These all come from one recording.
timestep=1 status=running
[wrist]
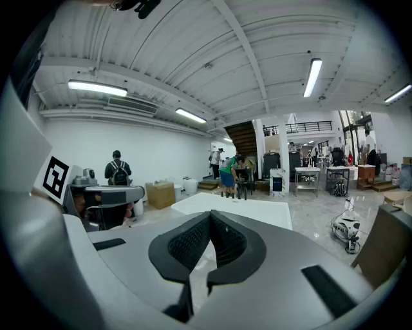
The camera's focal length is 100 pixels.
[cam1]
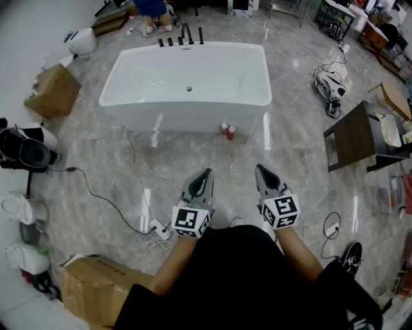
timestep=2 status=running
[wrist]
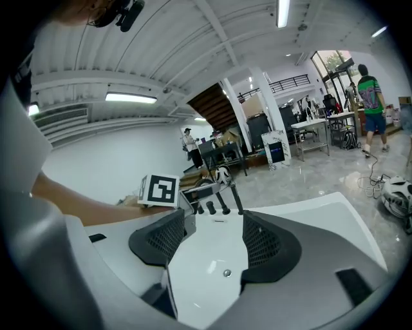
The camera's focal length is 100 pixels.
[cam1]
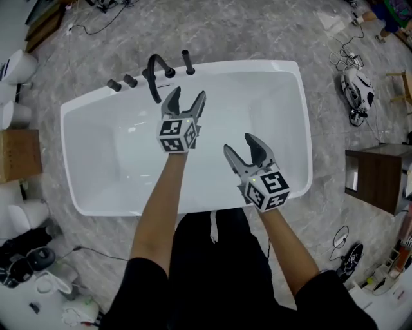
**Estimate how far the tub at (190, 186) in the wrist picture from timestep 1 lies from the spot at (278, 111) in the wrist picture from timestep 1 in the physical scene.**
They're about 4.17 m apart.

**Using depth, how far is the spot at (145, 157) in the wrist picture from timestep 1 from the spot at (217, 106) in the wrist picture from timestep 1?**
About 2.82 m, straight-line.

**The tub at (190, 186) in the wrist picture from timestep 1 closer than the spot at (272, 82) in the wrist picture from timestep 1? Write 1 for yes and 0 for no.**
0

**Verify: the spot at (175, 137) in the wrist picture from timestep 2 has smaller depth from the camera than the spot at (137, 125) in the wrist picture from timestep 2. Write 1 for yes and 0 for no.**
0

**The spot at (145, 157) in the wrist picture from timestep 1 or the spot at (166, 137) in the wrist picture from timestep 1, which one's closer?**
The spot at (145, 157) in the wrist picture from timestep 1 is in front.

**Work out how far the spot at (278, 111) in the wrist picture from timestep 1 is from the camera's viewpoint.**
It's roughly 2.65 m from the lens.

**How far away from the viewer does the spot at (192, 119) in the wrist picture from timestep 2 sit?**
Estimated at 5.35 m.

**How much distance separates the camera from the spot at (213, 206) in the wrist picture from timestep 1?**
1.27 m.

